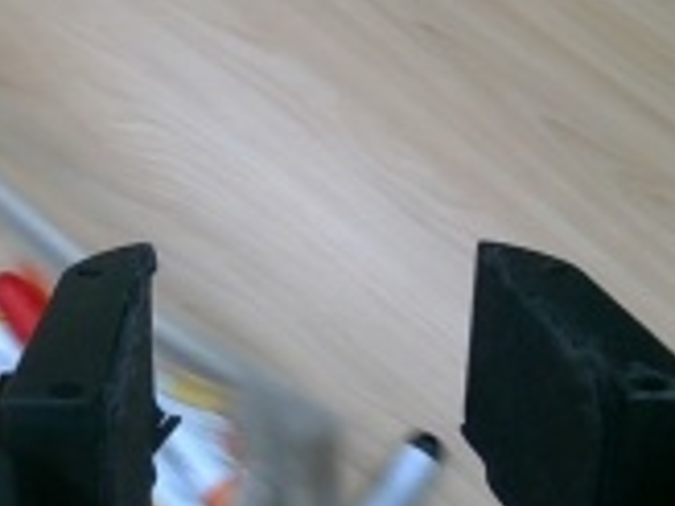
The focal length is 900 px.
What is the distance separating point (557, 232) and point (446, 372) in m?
0.08

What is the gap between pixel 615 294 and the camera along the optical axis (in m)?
0.39

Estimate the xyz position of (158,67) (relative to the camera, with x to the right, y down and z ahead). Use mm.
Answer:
(-83, -86, 408)

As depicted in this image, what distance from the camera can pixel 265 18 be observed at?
16.84 inches

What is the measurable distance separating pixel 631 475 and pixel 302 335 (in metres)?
0.29

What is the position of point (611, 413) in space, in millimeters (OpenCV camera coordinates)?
(22, 13, 74)

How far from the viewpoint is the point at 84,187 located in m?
0.38

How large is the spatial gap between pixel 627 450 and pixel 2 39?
15.46 inches

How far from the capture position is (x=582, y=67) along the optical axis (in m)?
0.44

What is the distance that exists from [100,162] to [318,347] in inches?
4.92

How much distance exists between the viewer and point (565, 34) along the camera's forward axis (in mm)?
447

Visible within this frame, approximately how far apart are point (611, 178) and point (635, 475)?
355 millimetres

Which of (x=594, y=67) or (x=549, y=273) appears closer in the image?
(x=549, y=273)

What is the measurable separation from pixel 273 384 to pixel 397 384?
0.159 ft

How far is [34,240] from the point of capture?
0.36 meters

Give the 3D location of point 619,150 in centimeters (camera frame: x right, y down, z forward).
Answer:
(12.6, -4.7, 42.1)

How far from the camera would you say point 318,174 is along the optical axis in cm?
39.4

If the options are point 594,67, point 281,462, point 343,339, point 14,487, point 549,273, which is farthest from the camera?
point 594,67

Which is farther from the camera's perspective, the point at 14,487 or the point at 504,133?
the point at 504,133

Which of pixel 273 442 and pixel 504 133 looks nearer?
pixel 273 442

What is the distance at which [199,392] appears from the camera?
34.4 centimetres

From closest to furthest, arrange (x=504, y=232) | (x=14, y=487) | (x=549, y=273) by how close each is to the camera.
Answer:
(x=14, y=487)
(x=549, y=273)
(x=504, y=232)

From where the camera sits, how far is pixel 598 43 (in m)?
0.45
